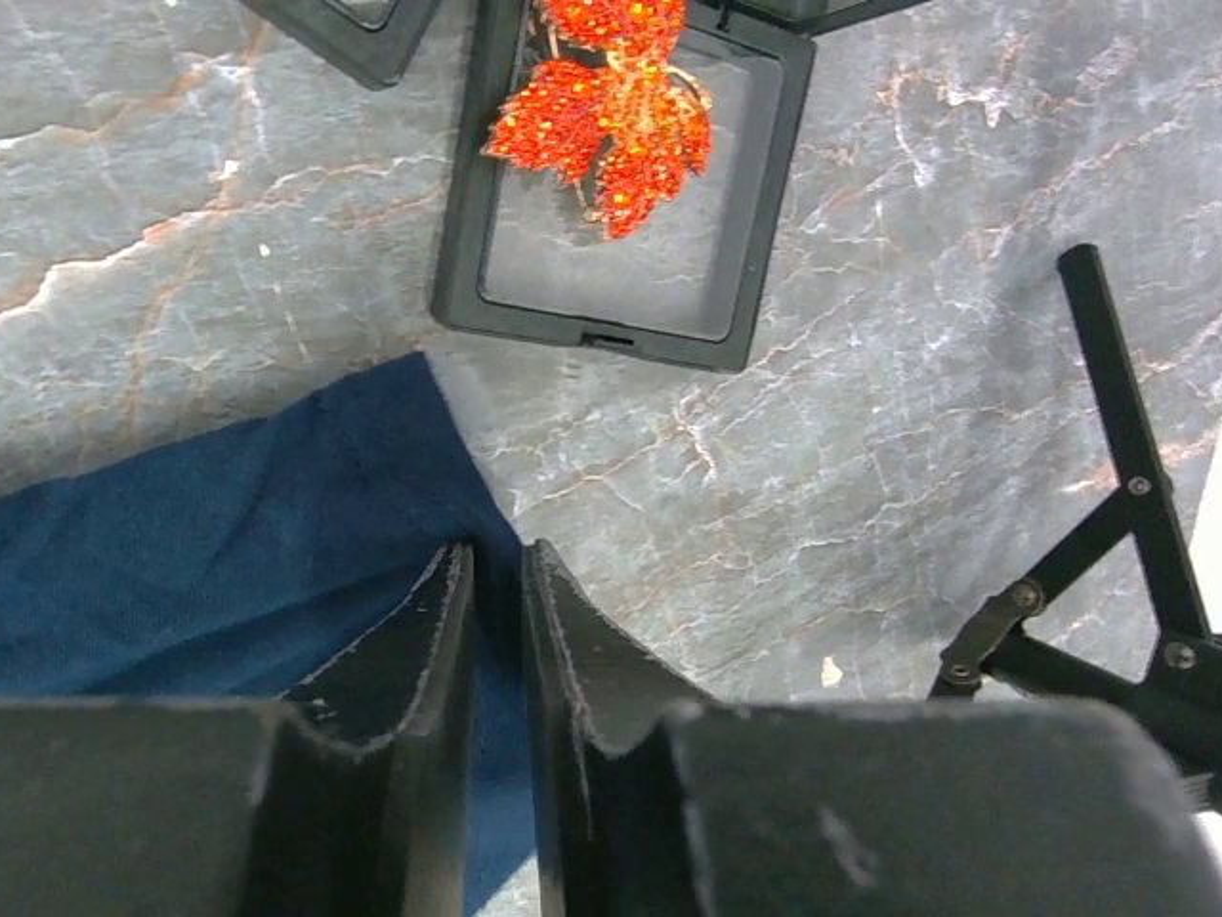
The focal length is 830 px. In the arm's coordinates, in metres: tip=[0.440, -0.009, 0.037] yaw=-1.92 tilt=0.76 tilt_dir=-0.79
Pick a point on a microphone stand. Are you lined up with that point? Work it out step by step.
Microphone stand: at (1117, 497)
Spot straight below the gripper: (468, 529)
Offset right in the picture ~ 0.161 m
Offset up in the picture ~ -0.003 m
Picture right, in the arm's axes = (cos(yaw), sin(yaw)) = (cos(-1.92), sin(-1.92)) = (-0.342, -0.940)
Picture up, in the arm's axes = (-sin(yaw), cos(yaw)) = (0.940, -0.342)
Move = offset right * picture right + offset up * picture up = 0.161 * (-0.342, -0.940) + (-0.003) * (0.940, -0.342) = (-0.058, -0.150) m
Target = tip + move = (0.440, -0.009) + (-0.058, -0.150) = (0.382, -0.159) m
Distance to move = sqrt((-0.058)**2 + (-0.150)**2) = 0.161 m
Lined up (within 0.02 m)? 0.161 >= 0.02, so no
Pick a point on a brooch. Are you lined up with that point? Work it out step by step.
Brooch: at (600, 106)
Spot straight below the gripper: (468, 529)
Offset right in the picture ~ 0.023 m
Offset up in the picture ~ 0.078 m
Picture right, in the arm's axes = (cos(yaw), sin(yaw)) = (cos(-1.92), sin(-1.92)) = (-0.342, -0.940)
Picture up, in the arm's axes = (-sin(yaw), cos(yaw)) = (0.940, -0.342)
Move = offset right * picture right + offset up * picture up = 0.023 * (-0.342, -0.940) + 0.078 * (0.940, -0.342) = (0.065, -0.048) m
Target = tip + move = (0.440, -0.009) + (0.065, -0.048) = (0.505, -0.057) m
Distance to move = sqrt(0.065**2 + (-0.048)**2) = 0.081 m
Lined up (within 0.02 m)? 0.081 >= 0.02, so no
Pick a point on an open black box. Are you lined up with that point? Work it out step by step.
Open black box: at (583, 333)
Spot straight below the gripper: (468, 529)
Offset right in the picture ~ 0.025 m
Offset up in the picture ~ 0.038 m
Picture right, in the arm's axes = (cos(yaw), sin(yaw)) = (cos(-1.92), sin(-1.92)) = (-0.342, -0.940)
Picture up, in the arm's axes = (-sin(yaw), cos(yaw)) = (0.940, -0.342)
Move = offset right * picture right + offset up * picture up = 0.025 * (-0.342, -0.940) + 0.038 * (0.940, -0.342) = (0.027, -0.036) m
Target = tip + move = (0.440, -0.009) + (0.027, -0.036) = (0.467, -0.045) m
Distance to move = sqrt(0.027**2 + (-0.036)**2) = 0.045 m
Lined up (within 0.02 m)? 0.045 >= 0.02, so no
